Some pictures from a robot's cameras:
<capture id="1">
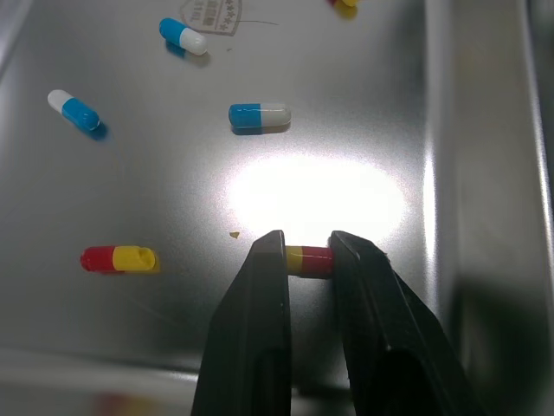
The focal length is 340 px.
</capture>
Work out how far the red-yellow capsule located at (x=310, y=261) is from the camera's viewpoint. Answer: ~3.8 in
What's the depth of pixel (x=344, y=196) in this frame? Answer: ~4.3 in
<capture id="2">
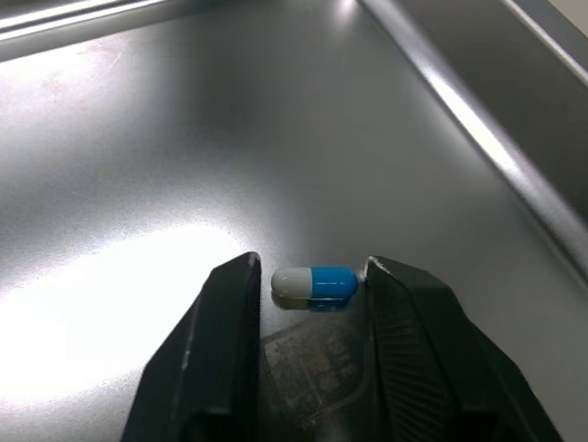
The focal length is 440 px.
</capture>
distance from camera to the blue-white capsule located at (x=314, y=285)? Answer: ~3.9 in
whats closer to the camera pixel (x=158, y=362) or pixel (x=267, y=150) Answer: pixel (x=158, y=362)
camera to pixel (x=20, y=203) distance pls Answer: ~4.1 in
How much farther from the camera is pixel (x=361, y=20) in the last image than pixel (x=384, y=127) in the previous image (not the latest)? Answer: 1.3 in
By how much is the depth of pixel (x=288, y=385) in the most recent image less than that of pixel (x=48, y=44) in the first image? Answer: 1.4 in
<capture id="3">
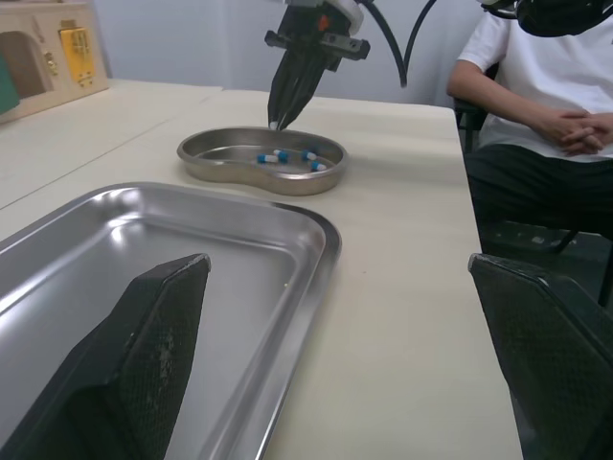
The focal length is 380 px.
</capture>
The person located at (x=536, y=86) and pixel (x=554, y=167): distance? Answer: ~10.2 in
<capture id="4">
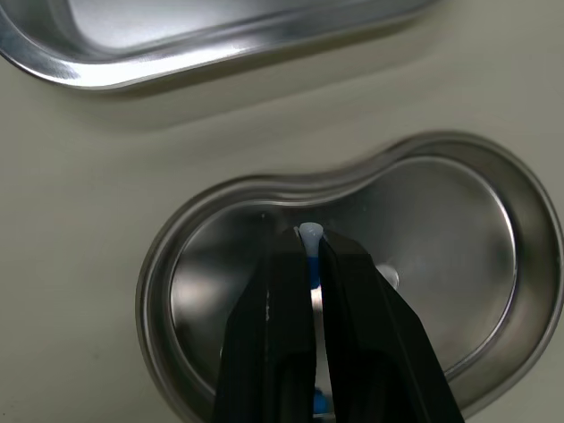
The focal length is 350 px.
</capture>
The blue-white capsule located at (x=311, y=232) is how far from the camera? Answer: ~3.8 in
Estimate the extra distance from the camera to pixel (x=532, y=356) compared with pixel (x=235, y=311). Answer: ~3.2 in
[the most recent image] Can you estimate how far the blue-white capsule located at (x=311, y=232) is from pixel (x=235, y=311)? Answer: ~1.5 in
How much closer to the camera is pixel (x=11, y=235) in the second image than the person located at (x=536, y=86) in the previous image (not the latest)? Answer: 34.4 in
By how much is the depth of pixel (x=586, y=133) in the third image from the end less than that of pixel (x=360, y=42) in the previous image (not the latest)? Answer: 8.0 in
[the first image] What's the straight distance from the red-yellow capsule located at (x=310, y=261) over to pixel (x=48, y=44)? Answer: ~5.0 in
